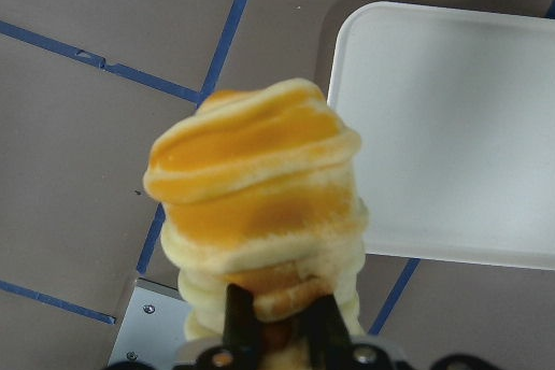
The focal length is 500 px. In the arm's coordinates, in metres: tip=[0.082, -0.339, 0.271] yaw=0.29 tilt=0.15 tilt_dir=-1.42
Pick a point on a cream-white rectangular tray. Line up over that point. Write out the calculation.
Cream-white rectangular tray: pixel (463, 102)
Going straight down, the gripper lands at: (278, 315)
Error right in the picture ≈ 0.166 m
Error up in the picture ≈ 0.011 m
Picture right, in the arm's axes = (cos(yaw), sin(yaw)) = (cos(0.29), sin(0.29)) = (0.958, 0.286)
Picture up, in the arm's axes = (-sin(yaw), cos(yaw)) = (-0.286, 0.958)
Move = error right · picture right + error up · picture up = 0.166 · (0.958, 0.286) + 0.011 · (-0.286, 0.958) = (0.156, 0.058) m
Target = tip + move = (0.082, -0.339) + (0.156, 0.058) = (0.238, -0.281) m
Length of the move = √(0.156² + 0.058²) = 0.166 m
Lined up before moving (within 0.02 m)? 0.166 ≥ 0.02, so no
